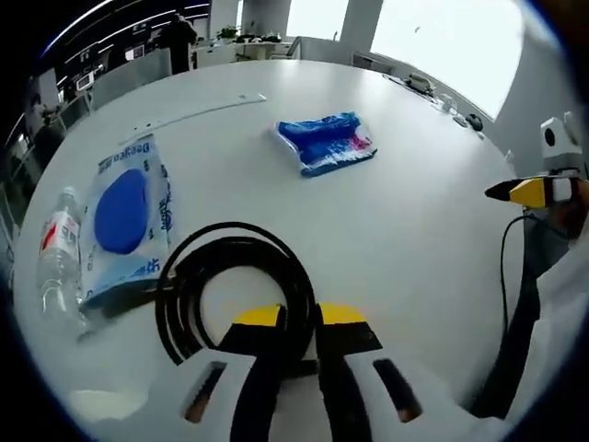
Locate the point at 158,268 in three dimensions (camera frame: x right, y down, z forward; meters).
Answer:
(-0.103, 0.036, 0.111)

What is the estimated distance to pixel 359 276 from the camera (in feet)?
0.468

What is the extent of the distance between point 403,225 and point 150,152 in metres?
0.311

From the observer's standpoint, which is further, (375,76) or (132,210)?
(375,76)

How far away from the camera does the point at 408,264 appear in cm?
15.4

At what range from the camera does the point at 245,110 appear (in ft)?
0.944

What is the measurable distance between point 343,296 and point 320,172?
0.132 m

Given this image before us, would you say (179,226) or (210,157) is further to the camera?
(210,157)

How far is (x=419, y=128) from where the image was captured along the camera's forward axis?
38.0 centimetres

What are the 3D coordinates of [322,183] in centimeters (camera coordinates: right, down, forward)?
(2.3, -3.6, 19.8)

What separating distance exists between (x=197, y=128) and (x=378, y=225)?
278mm

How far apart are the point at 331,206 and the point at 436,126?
55.6 centimetres

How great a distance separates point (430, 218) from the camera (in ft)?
0.636

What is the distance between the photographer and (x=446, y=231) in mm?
186

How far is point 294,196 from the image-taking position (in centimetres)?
18.2

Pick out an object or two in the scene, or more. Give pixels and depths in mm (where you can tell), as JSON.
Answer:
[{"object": "blue pouch", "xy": [324, 143], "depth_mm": 227}, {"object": "water bottle", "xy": [57, 253]}, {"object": "blue-and-white packet", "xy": [129, 216]}, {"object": "white counter", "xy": [405, 221], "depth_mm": 184}]

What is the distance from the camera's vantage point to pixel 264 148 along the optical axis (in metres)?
0.223

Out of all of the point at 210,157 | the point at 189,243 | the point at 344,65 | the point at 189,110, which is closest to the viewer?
the point at 189,243
